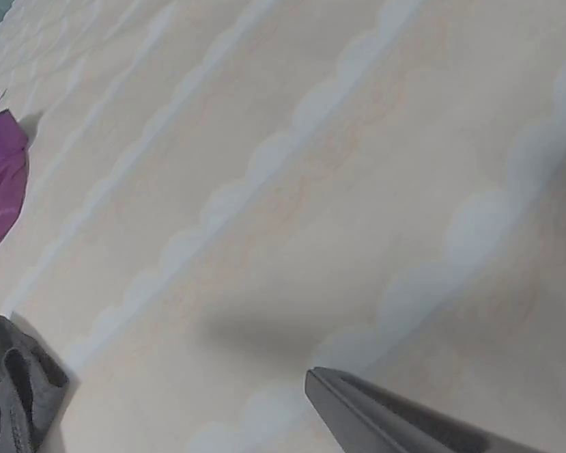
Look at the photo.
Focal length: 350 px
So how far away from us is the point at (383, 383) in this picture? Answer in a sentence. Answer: The camera is separated from the point at (383, 383) by 10.7cm.
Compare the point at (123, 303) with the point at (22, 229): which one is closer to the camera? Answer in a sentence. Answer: Comparing the point at (123, 303) and the point at (22, 229), the smaller distance from the camera belongs to the point at (123, 303).
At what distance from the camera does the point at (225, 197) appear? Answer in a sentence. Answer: Looking through the camera, the point at (225, 197) is about 15.3cm away.
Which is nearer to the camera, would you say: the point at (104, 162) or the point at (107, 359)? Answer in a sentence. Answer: Between the point at (104, 162) and the point at (107, 359), the one that comes first in depth is the point at (107, 359).
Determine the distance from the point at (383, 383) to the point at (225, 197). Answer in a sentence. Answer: The segment joining the point at (383, 383) and the point at (225, 197) has a length of 9.3cm.
